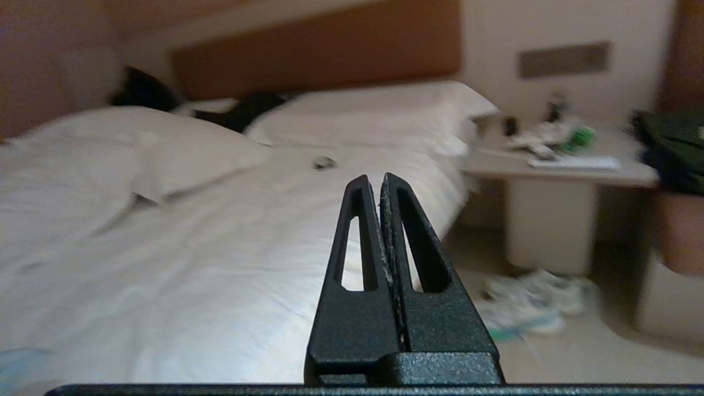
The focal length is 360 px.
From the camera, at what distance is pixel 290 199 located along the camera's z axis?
0.914m

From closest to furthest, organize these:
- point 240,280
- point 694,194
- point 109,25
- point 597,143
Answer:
point 240,280 → point 694,194 → point 597,143 → point 109,25

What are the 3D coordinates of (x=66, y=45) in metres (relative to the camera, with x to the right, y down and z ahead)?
(-1.707, -0.917, 2.104)

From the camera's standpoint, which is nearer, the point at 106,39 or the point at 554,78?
the point at 554,78

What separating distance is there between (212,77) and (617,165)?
6.150ft

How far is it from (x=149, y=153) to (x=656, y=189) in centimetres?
141.6

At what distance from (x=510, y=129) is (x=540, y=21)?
0.355m

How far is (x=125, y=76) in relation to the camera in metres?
2.310

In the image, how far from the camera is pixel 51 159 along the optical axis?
95.6 centimetres

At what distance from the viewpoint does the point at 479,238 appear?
1.537 meters

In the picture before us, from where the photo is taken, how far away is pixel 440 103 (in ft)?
3.788

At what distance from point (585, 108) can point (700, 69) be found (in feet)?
0.957

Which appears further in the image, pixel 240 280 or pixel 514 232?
pixel 514 232

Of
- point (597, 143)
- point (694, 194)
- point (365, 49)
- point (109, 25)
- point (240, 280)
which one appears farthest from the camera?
point (109, 25)

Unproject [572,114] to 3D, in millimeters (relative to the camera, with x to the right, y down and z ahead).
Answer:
(782, -296, 1231)

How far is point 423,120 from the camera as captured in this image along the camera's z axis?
3.472 feet

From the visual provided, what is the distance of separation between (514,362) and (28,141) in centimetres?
175.1

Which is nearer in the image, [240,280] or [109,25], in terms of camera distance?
[240,280]

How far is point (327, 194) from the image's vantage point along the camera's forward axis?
906 millimetres

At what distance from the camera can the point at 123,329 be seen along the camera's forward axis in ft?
1.850

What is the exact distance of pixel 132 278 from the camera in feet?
2.303

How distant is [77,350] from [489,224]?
1.443 m

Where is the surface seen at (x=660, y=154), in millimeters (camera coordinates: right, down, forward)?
(807, -115, 906)
